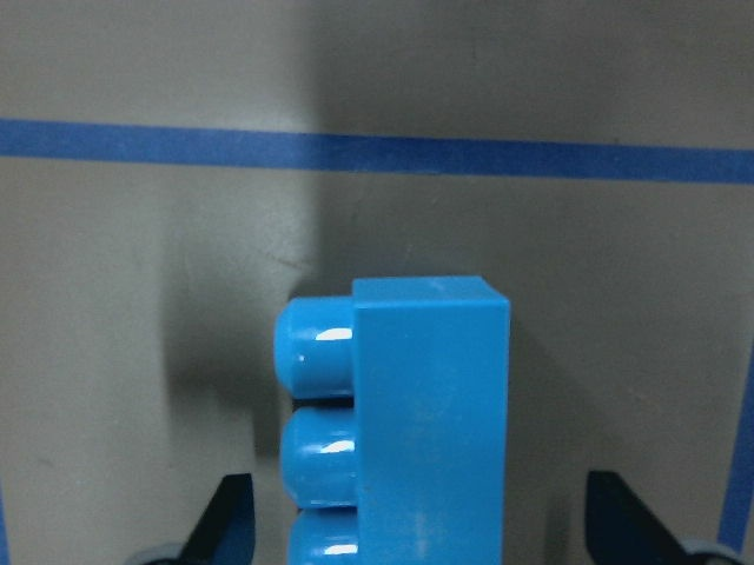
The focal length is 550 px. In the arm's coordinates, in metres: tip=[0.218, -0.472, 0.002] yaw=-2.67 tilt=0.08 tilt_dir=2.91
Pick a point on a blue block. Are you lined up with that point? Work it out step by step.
Blue block: pixel (394, 477)
Spot straight below the gripper: (422, 480)
Gap right in the picture ~ -0.010 m
Gap up in the picture ~ 0.013 m
Picture right, in the arm's axes = (cos(yaw), sin(yaw)) = (cos(-2.67), sin(-2.67)) = (-0.891, -0.454)
Picture up, in the arm's axes = (-sin(yaw), cos(yaw)) = (0.454, -0.891)
Move = gap right * picture right + gap up * picture up = -0.010 * (-0.891, -0.454) + 0.013 * (0.454, -0.891) = (0.015, -0.007) m
Goal = tip + move = (0.218, -0.472) + (0.015, -0.007) = (0.233, -0.479) m
Length of the move = sqrt(0.015**2 + (-0.007)**2) = 0.017 m
Lined up (within 0.02 m)? 0.017 < 0.02, so yes
